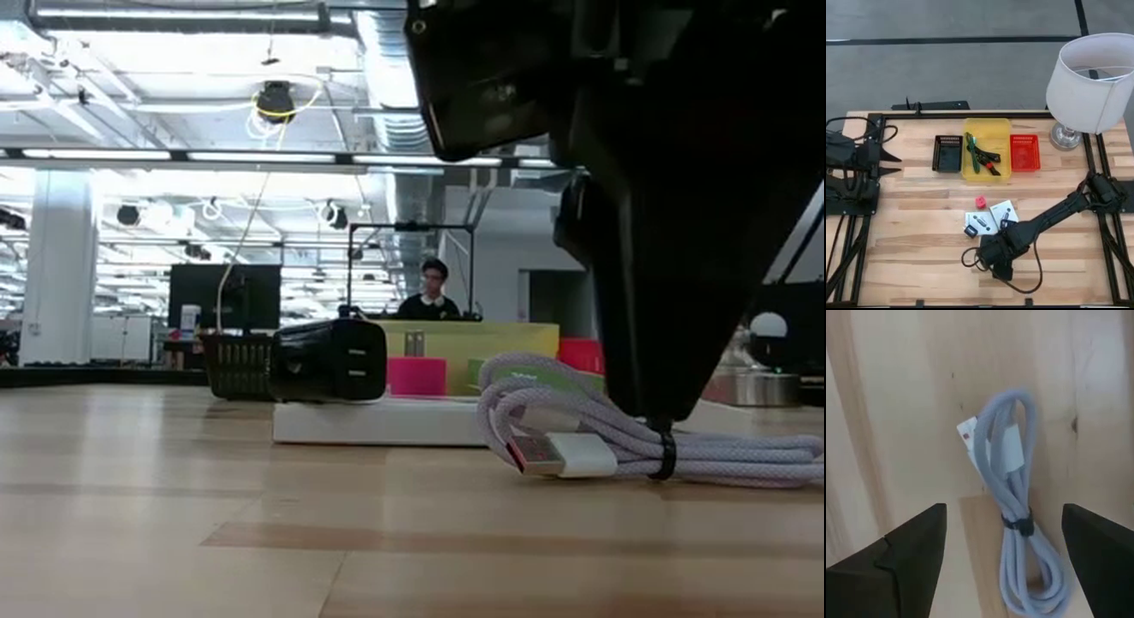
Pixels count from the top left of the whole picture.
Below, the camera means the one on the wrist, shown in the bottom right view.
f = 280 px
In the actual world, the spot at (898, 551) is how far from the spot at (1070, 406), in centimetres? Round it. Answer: 9 centimetres
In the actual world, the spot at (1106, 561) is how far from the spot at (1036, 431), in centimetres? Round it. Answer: 6 centimetres
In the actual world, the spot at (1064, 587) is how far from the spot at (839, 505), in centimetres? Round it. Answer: 12 centimetres
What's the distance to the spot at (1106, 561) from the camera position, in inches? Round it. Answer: 3 inches
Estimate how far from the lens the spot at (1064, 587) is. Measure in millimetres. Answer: 131 millimetres
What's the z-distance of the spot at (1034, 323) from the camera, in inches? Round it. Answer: 4 inches
